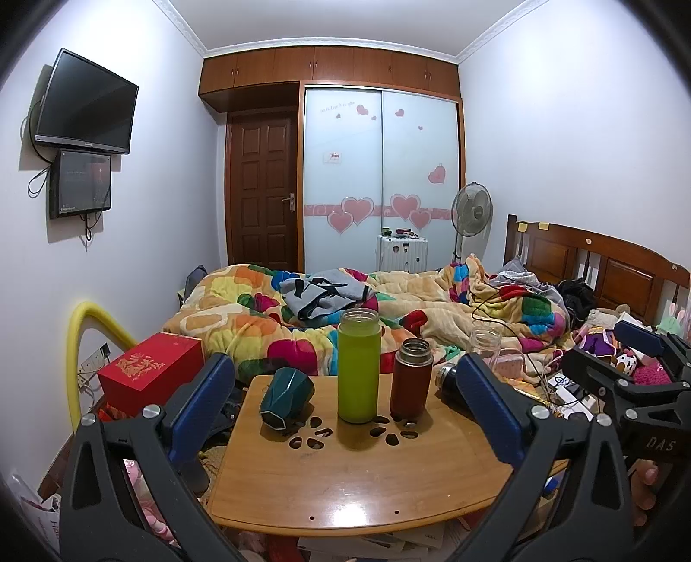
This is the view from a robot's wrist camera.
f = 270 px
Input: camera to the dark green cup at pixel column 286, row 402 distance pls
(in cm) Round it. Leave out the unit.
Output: 36
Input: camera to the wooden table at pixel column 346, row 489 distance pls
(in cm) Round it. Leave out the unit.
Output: 26
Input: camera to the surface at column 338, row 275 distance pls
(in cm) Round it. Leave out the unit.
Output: 118
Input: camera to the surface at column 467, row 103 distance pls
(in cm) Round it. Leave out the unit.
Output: 199
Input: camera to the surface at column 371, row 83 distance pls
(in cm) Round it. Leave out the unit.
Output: 196
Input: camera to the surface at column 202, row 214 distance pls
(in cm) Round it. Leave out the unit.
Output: 237
